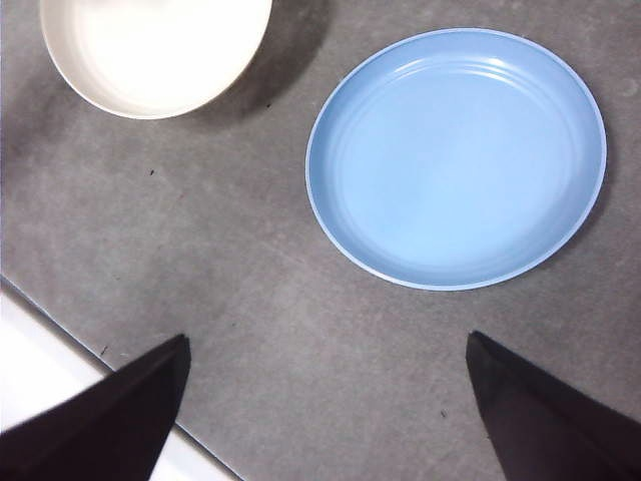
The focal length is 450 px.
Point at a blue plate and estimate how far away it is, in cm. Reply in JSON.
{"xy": [456, 154], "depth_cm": 33.1}
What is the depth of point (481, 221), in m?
0.311
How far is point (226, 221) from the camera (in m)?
0.373
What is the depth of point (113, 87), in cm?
40.3
